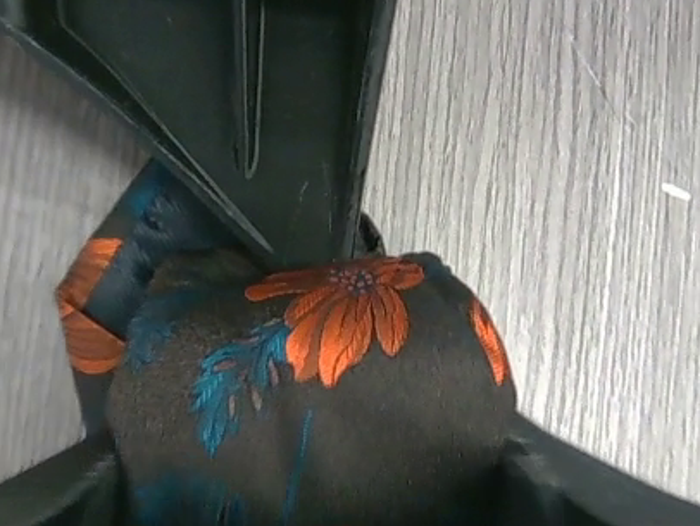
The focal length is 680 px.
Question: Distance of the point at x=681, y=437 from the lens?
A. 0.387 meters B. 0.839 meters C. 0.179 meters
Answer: C.

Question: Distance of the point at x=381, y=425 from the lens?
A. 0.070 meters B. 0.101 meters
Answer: B.

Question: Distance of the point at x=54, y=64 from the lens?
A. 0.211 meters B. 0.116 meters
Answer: B.

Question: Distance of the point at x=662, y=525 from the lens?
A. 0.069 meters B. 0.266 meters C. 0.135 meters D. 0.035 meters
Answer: A.

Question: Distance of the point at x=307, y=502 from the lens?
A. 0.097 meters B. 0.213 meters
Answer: A.

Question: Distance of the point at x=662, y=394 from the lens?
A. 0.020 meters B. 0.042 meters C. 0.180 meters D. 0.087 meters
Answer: C.

